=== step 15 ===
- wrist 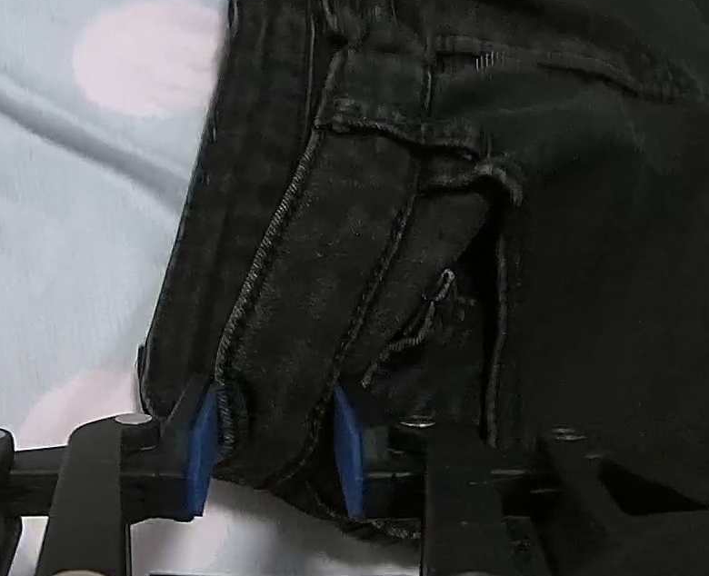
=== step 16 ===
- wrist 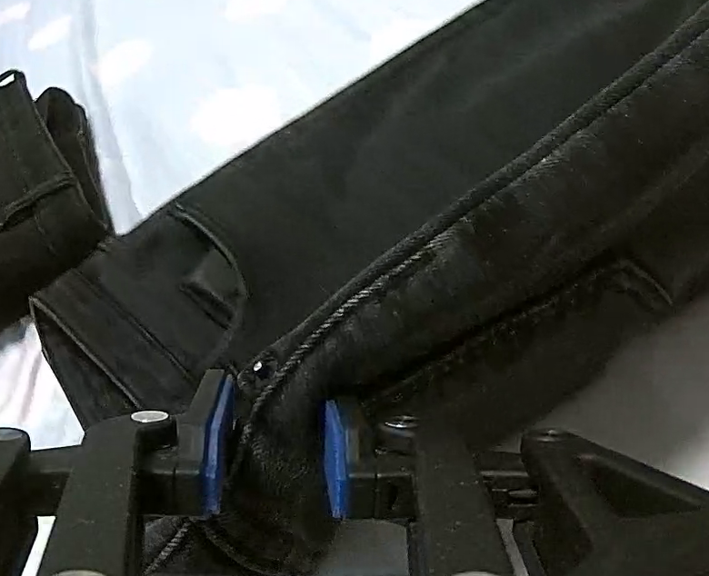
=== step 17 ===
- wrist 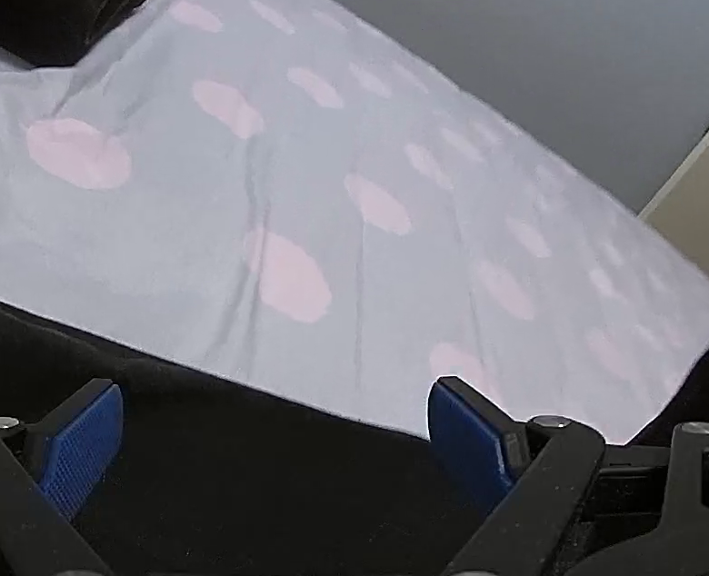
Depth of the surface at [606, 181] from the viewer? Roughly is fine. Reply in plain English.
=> I'd estimate 206 cm.
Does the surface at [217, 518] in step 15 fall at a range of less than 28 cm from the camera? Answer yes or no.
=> yes
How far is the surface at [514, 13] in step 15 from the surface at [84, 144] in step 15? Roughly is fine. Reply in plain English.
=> I'd say 18 cm.
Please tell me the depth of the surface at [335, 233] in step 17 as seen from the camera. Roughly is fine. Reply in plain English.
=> The surface at [335, 233] in step 17 sits about 51 cm away.
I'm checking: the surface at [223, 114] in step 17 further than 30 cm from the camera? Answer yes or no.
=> yes
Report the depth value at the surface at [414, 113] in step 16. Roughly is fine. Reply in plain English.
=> I'd estimate 40 cm.
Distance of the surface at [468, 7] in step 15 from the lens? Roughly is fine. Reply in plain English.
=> Roughly 26 cm.
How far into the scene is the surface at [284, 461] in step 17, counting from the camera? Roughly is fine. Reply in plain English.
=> The camera is 29 cm from the surface at [284, 461] in step 17.
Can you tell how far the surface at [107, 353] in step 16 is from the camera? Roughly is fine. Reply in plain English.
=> Estimated at 32 cm.
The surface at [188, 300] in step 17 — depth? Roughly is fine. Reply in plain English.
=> 36 cm, roughly.
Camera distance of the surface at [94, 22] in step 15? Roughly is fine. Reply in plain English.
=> About 26 cm from the camera.
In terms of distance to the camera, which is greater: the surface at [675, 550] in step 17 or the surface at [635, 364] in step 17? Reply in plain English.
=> The surface at [635, 364] in step 17 is the farther one.
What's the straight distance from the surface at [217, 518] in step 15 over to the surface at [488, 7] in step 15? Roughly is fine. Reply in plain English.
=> roughly 22 cm
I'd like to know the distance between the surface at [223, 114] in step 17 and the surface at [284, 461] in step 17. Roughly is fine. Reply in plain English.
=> My estimate is 34 cm.
